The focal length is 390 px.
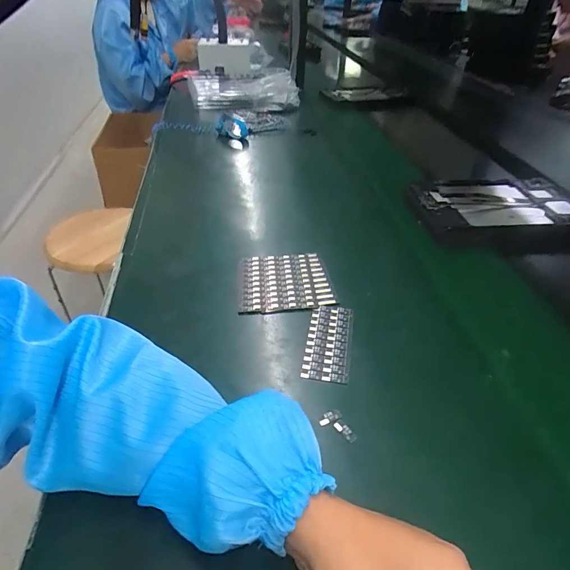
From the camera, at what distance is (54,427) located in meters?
0.267

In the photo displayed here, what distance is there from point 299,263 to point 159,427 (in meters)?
0.286

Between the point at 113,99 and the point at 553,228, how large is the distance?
1730 millimetres

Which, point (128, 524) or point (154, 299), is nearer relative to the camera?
point (128, 524)

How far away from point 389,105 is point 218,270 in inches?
32.61

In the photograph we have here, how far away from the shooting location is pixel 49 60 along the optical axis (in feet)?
4.072

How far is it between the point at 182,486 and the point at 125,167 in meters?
1.252

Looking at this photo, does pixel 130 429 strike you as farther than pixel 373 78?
No

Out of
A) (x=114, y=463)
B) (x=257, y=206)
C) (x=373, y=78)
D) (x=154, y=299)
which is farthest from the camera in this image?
(x=373, y=78)

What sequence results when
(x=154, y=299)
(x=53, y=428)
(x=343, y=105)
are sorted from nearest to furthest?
(x=53, y=428) → (x=154, y=299) → (x=343, y=105)

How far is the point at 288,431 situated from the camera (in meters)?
0.234

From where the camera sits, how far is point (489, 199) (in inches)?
23.87

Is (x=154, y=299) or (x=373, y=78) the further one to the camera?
(x=373, y=78)

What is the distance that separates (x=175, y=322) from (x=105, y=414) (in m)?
0.173

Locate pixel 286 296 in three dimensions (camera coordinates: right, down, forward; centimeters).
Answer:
(0.2, 1.3, 43.9)

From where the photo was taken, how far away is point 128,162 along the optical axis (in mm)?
1273

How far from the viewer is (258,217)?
1231 mm

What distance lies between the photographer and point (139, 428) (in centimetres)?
24.2

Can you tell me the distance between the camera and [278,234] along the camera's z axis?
1.260 m

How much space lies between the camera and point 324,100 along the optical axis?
1.092m

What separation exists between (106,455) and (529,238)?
1.912ft

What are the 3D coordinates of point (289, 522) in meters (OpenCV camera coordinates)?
(0.002, 0.121, 0.198)

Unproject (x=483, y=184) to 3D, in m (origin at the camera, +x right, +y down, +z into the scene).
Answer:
(0.322, -0.164, 0.629)
